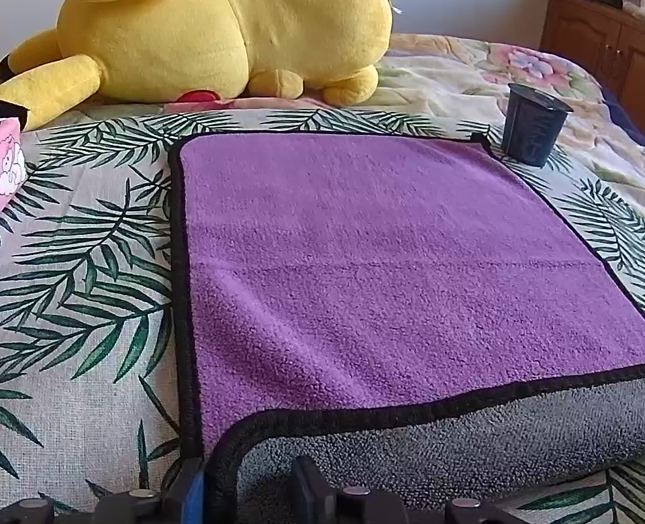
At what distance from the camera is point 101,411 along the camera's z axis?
6.51 inches

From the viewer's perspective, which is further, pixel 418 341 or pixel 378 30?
pixel 378 30

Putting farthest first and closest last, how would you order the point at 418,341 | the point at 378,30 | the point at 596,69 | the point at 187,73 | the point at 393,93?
the point at 596,69, the point at 393,93, the point at 378,30, the point at 187,73, the point at 418,341

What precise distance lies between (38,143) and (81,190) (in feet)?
0.378

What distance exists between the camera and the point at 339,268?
0.255 metres

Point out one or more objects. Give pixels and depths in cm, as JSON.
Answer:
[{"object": "purple towel", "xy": [383, 266], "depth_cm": 26.3}, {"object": "yellow plush toy", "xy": [229, 18], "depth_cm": 48.2}]

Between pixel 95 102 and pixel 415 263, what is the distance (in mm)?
380

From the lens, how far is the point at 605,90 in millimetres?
918

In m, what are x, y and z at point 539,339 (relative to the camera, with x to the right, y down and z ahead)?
(0.111, 0.035, 0.235)

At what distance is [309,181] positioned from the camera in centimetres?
33.1

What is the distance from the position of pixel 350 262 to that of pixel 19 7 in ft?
4.887

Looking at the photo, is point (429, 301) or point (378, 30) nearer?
point (429, 301)

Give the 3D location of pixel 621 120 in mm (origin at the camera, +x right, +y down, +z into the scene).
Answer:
(584, -299, 821)

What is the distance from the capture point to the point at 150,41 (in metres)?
0.445

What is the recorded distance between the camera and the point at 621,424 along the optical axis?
18.2 centimetres

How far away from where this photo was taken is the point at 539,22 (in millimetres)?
1613

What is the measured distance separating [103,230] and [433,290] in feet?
0.607

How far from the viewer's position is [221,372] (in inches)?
7.36
